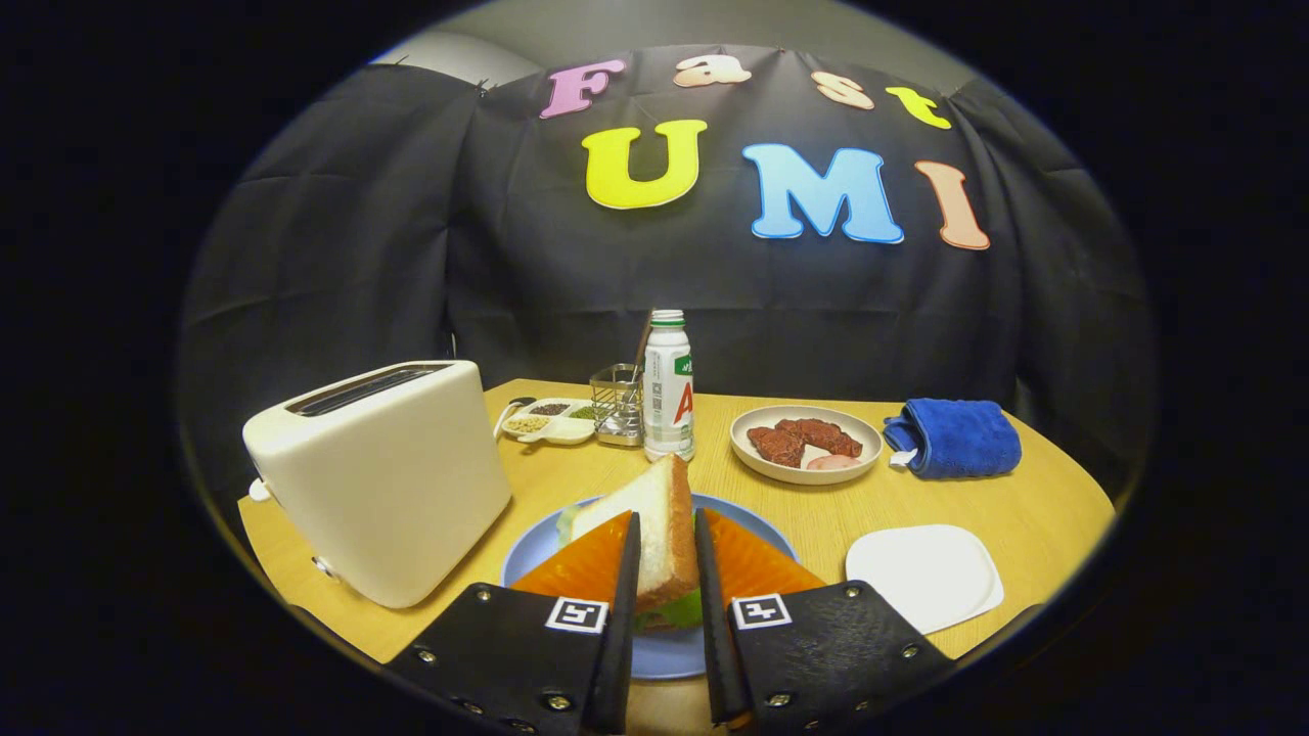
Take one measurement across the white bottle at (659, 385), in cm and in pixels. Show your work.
True size ≈ 5.8 cm
Opposite edges: (642, 386), (692, 384)
Apparent size = √((692 − 642)² + (386 − 384)²) = 50 px
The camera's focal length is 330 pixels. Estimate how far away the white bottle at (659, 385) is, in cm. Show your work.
Distance from the camera = focal length × true size ÷ apparent size = 330 × 5.8 ÷ 50 = 38.3 cm
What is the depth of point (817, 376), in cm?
65.0
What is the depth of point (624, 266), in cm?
69.2
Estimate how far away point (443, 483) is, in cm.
18.9
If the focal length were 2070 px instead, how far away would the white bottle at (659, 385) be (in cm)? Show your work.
Distance from the camera = focal length × true size ÷ apparent size = 2070 × 5.8 ÷ 50 = 240.1 cm
